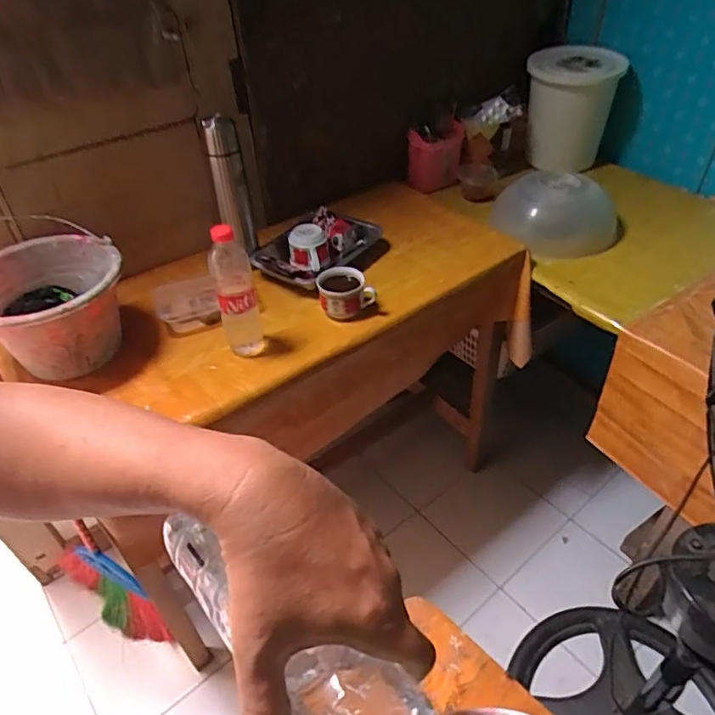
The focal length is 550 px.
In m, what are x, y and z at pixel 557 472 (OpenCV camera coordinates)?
(0.596, 0.343, 1.648)

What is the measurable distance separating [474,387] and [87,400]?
122.8 centimetres

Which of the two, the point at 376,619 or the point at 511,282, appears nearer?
the point at 376,619

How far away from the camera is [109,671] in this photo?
135.3cm

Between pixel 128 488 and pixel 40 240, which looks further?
pixel 40 240

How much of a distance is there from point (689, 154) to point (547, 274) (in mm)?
698

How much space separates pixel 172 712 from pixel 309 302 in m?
1.03

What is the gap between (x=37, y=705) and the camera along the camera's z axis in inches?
50.71

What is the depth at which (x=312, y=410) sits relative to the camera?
3.396 ft

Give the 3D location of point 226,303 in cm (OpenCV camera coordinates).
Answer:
(-21.1, -8.7, 89.0)

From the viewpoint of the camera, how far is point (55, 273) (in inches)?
41.17

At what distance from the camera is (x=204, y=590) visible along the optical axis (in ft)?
1.03

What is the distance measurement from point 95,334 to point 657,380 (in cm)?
101.6

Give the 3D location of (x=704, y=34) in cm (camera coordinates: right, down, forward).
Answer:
(91.8, -85.5, 146.2)

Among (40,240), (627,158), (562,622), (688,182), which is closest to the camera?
(40,240)

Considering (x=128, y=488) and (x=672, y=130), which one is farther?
(x=672, y=130)

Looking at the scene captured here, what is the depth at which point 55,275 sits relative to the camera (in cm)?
104.3

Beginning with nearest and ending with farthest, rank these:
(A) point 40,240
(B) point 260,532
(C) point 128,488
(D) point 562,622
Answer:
(B) point 260,532, (C) point 128,488, (A) point 40,240, (D) point 562,622

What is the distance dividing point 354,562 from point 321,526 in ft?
0.08

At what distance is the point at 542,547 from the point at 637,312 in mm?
717

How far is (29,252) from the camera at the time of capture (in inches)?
40.96

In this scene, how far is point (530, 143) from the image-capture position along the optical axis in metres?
1.62

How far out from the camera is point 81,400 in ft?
1.11
